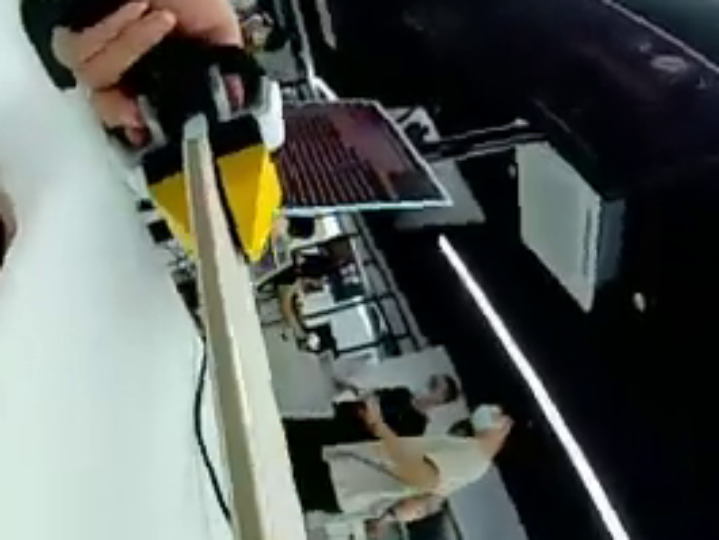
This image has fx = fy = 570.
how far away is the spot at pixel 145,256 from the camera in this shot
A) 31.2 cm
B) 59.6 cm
B
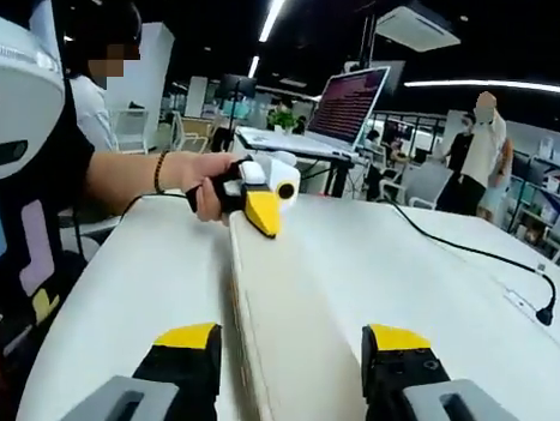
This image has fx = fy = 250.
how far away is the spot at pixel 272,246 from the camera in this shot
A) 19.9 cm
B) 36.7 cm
A
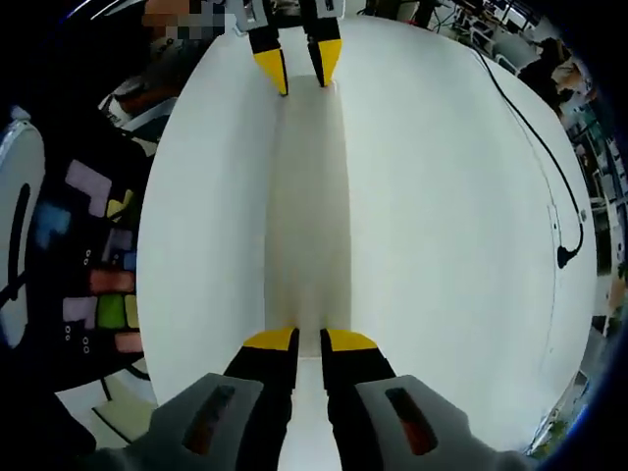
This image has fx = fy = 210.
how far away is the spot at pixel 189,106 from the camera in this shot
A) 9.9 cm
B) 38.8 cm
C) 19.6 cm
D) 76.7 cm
C
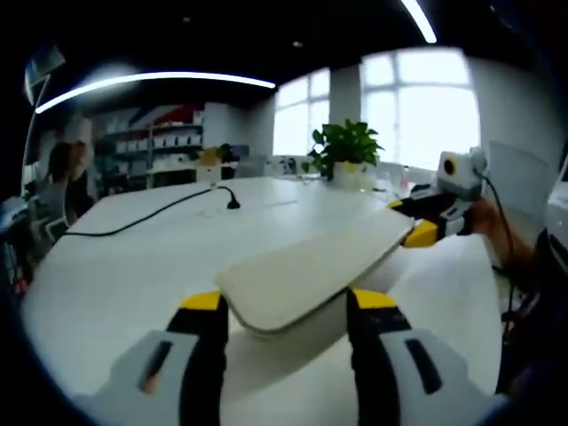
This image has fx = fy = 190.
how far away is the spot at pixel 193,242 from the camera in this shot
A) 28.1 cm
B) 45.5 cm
A
